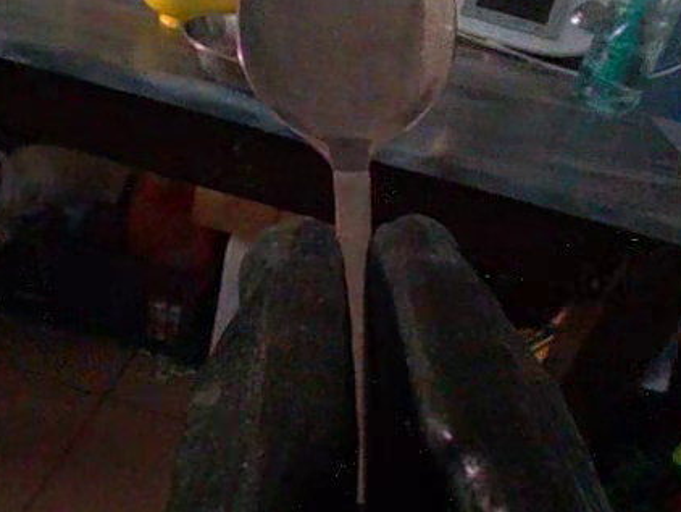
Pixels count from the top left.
depth check: the spot at (399, 4) vs the spot at (267, 222), which is farther
Use a full sentence. -> Between the spot at (399, 4) and the spot at (267, 222), the object deeper in the scene is the spot at (267, 222).
depth check: the spot at (86, 215) vs the spot at (255, 256), which is farther
Use a full sentence. -> Between the spot at (86, 215) and the spot at (255, 256), the object deeper in the scene is the spot at (86, 215).
depth check: the spot at (217, 126) vs the spot at (636, 46), which is farther
Use a full sentence. -> Between the spot at (217, 126) and the spot at (636, 46), the object deeper in the scene is the spot at (636, 46).
Estimate the real-world distance between the spot at (217, 126) and the spot at (86, 215). [centimetres] Use a full sentence. -> The actual distance between the spot at (217, 126) and the spot at (86, 215) is close to 72.4 centimeters.
